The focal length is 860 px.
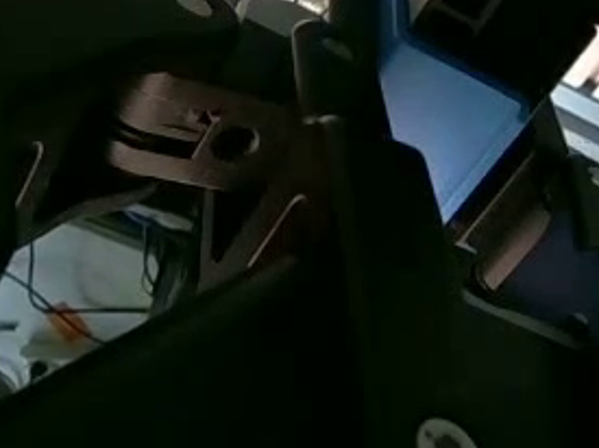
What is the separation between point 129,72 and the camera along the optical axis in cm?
9.9

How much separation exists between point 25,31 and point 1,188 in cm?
2.4

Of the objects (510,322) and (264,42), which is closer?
(510,322)

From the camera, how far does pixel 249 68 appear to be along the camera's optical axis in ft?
0.362

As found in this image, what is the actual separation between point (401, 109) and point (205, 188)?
0.032m

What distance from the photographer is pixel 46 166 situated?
9.6cm

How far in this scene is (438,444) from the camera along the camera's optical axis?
6.9 centimetres

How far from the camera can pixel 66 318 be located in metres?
1.556

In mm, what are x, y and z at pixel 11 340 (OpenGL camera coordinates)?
(-506, -201, -1606)

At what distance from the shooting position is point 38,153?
3.68 inches

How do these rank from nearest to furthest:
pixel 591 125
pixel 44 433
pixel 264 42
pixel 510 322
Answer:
1. pixel 44 433
2. pixel 510 322
3. pixel 264 42
4. pixel 591 125

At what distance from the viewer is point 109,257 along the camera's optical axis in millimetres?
1470

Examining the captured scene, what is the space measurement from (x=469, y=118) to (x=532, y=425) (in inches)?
2.24

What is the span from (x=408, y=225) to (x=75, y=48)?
0.040 meters

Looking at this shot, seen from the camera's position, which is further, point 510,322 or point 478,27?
point 478,27

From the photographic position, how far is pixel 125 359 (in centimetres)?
7.0

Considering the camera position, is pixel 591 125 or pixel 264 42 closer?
pixel 264 42

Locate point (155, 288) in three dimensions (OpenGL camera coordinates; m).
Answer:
(-0.225, -0.098, -1.412)

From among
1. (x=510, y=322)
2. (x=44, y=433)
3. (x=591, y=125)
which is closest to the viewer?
(x=44, y=433)

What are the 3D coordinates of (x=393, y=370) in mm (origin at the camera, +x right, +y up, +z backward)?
(8, -12, -72)

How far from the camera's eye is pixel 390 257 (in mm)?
82

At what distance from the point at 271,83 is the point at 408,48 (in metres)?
0.022

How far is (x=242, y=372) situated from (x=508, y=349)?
2.9cm
